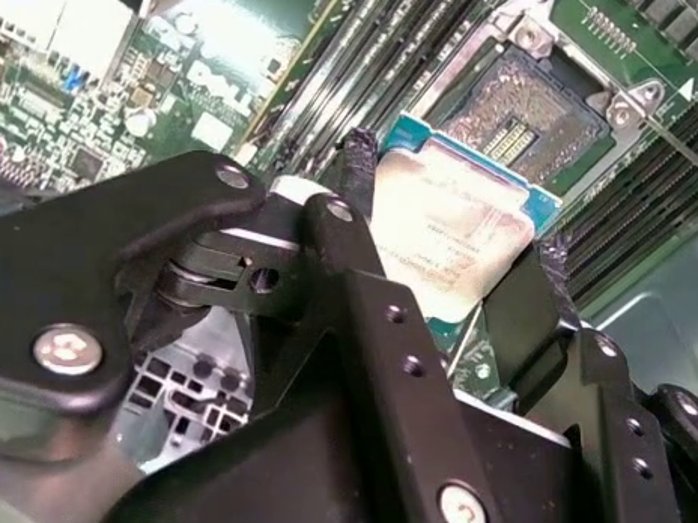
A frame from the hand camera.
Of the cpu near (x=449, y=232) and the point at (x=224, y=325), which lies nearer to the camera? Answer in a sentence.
The cpu near (x=449, y=232) is nearer.
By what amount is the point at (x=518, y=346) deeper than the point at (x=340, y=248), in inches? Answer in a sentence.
The gap is 1.4 in.
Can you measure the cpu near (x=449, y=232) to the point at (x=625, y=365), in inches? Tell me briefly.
Approximately 2.0 in.
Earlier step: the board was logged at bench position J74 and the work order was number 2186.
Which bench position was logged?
The logged bench position was J74.
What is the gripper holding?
A CPU with a metal lid
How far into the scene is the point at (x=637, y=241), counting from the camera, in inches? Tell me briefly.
Roughly 9.6 in.
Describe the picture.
A black robotic gripper holds a CPU with a metal lid near an open socket on a green circuit board.
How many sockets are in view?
One
